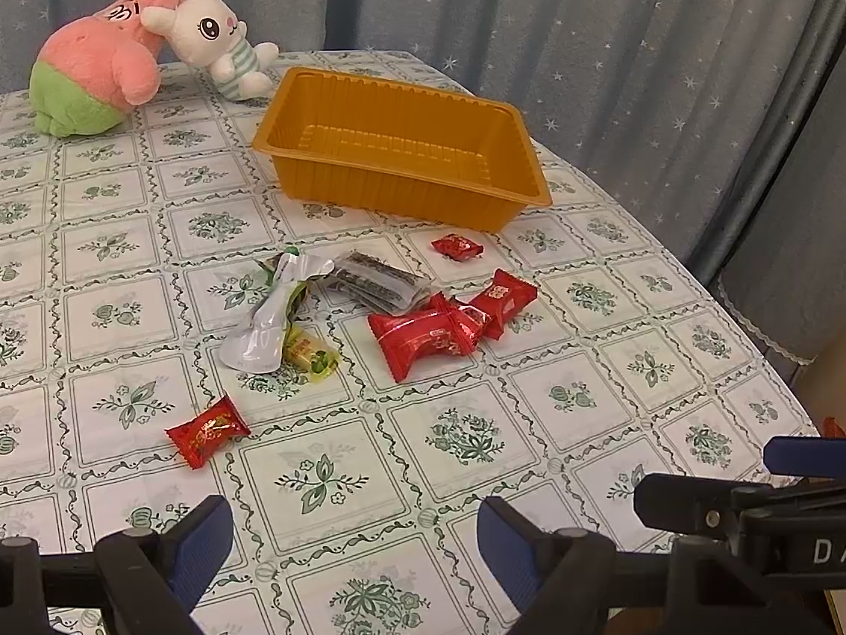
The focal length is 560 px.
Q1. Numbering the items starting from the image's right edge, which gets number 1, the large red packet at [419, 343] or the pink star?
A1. the large red packet

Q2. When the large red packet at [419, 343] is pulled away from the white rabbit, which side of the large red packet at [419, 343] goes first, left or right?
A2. right

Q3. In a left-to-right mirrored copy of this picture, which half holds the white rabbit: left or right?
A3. right

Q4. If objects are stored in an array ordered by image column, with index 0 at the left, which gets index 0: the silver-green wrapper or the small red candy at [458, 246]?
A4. the silver-green wrapper

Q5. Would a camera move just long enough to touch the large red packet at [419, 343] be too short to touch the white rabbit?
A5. yes

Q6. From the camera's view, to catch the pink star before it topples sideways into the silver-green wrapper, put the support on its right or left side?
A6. right

